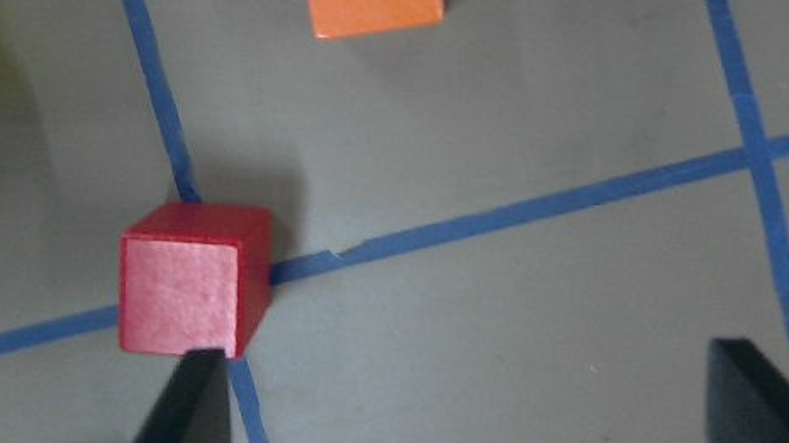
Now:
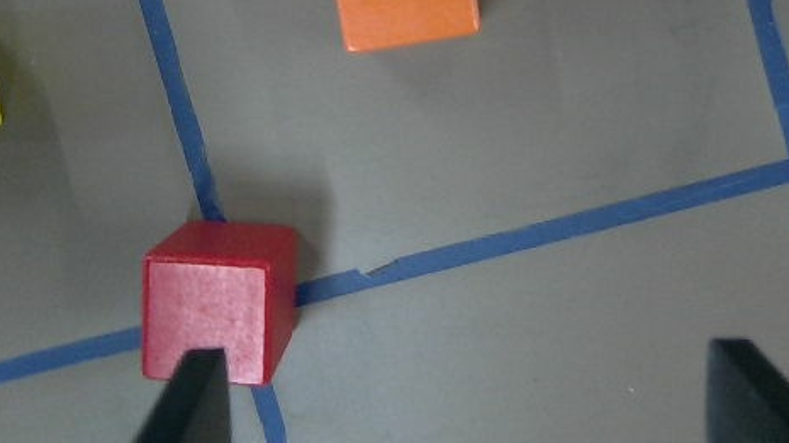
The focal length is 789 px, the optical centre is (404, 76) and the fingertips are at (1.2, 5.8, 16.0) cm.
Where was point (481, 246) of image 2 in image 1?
[448, 228]
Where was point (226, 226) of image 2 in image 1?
[202, 207]
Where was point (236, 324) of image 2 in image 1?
[210, 300]
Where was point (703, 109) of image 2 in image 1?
[662, 97]
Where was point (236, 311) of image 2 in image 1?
[210, 287]
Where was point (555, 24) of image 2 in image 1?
[519, 14]
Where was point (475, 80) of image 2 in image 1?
[442, 68]
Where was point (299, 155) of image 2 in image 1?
[273, 138]
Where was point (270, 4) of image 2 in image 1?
out of view
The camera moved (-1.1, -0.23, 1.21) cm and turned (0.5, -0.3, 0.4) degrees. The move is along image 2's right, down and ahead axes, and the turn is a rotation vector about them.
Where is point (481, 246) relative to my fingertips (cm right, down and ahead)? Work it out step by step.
In image 1: (448, 228)
Lens distortion: small
Corrected for the turn = (448, 228) rotated by (-0.5, 0.3, -0.4) degrees = (453, 235)
Parallax in x = 453 - 481 = -28 px
Pixels from centre = 453 - 404 = 49 px
Depth = (focal length · move right - pixels from centre · move ahead) / parallax = (789 · (-1.1) - 49 · 1.21) / (-28) = (-867.9 - 59.29) / (-28) = -927.19 / (-28) = 33.1 cm
Right of the camera = (x - centre x) · depth / focal length = (481 - 404) · 33.1 / 789 = 3.2 cm
Down from the camera = (y - centre y) · depth / focal length = (246 - 76) · 33.1 / 789 = 7.1 cm
From the fingertips = (right, down, depth) - fingertips = (3.2, 7.1, 33.1) - (1.2, 5.8, 16.0) = (2.0, 1.3, 17.1) cm
Would closing now pinch that exact spot? no
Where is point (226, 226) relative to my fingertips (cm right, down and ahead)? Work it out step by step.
In image 1: (202, 207)
Lens distortion: small
Corrected for the turn = (202, 207) rotated by (-0.5, 0.3, -0.4) degrees = (207, 215)
Parallax in x = 207 - 226 = -19 px
Pixels from centre = 207 - 404 = -197 px
Depth = (focal length · move right - pixels from centre · move ahead) / parallax = (789 · (-1.1) - (-197) · 1.21) / (-19) = (-867.9 - (-238.37)) / (-19) = -629.53 / (-19) = 33.1 cm
Right of the camera = (x - centre x) · depth / focal length = (226 - 404) · 33.1 / 789 = -7.5 cm
Down from the camera = (y - centre y) · depth / focal length = (226 - 76) · 33.1 / 789 = 6.3 cm
From the fingertips = (right, down, depth) - fingertips = (-7.5, 6.3, 33.1) - (1.2, 5.8, 16.0) = (-8.7, 0.5, 17.1) cm
Would closing now pinch that exact spot? no
